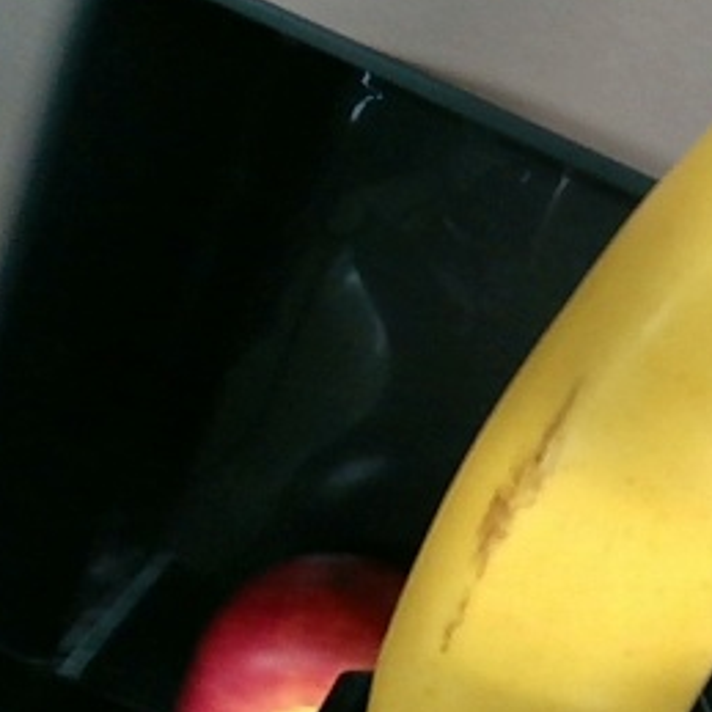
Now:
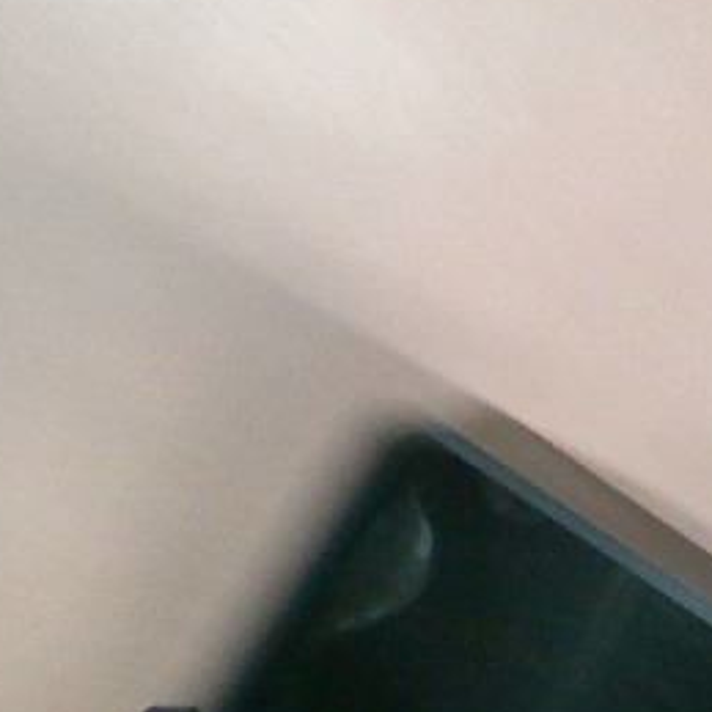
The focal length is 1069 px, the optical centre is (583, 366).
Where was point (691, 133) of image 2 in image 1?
out of view
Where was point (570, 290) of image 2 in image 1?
out of view
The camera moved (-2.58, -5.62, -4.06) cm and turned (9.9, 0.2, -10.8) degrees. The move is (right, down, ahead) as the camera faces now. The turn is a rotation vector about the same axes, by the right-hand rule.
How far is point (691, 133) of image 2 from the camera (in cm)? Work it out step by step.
In image 1: out of view, so can't triangulate
Depth ≈ 32.8 cm
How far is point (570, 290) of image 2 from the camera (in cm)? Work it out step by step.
In image 1: out of view, so can't triangulate
Depth ≈ 33.5 cm
